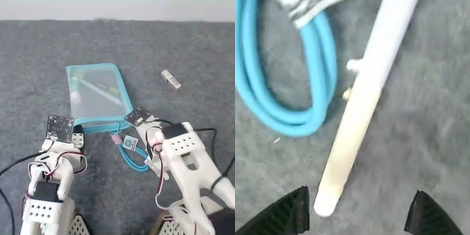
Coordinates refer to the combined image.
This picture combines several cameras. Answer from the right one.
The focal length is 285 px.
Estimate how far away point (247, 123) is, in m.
0.14
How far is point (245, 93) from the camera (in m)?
0.12
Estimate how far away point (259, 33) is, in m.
0.12
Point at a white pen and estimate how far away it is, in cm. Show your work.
Pixel: (360, 107)
Opposite edges: (348, 100), (375, 110)
Apparent size = sqrt((375 - 348)**2 + (110 - 100)**2) = 29 px
True size ~ 1.3 cm
Depth = focal length * true size / apparent size = 285 * 1.3 / 29 = 12.8 cm
